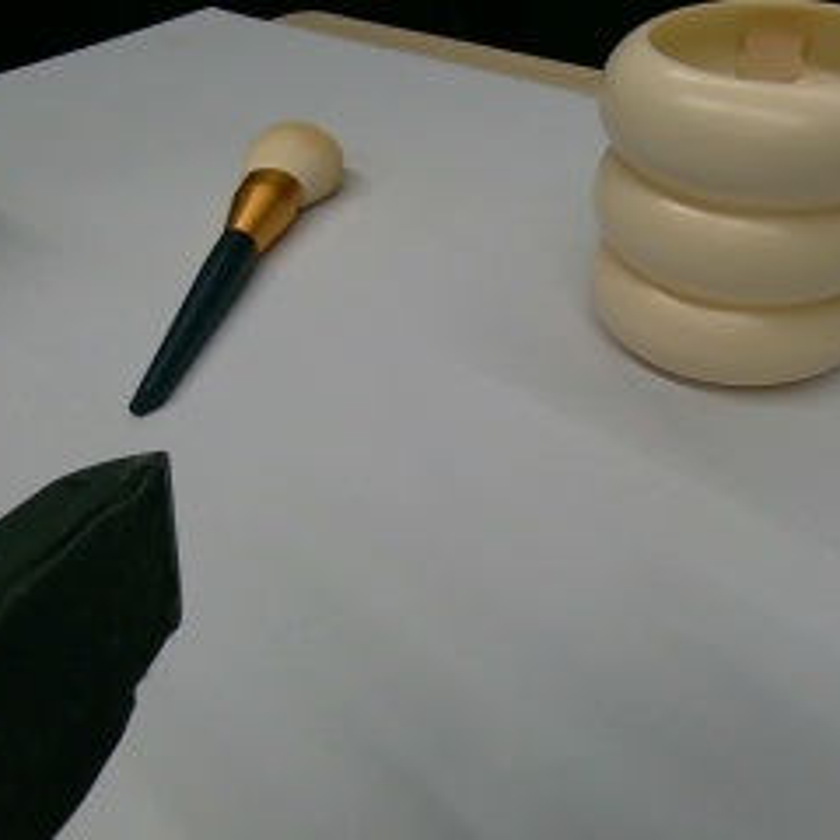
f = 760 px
Question: If the gold ferrule swapped spots with whatever lies at the centre of the frame, would the centre item head right or left?
[A] left [B] right
Answer: A

Question: Facing the lens head-on, would the gold ferrule be off to your right or left?
[A] right [B] left
Answer: A

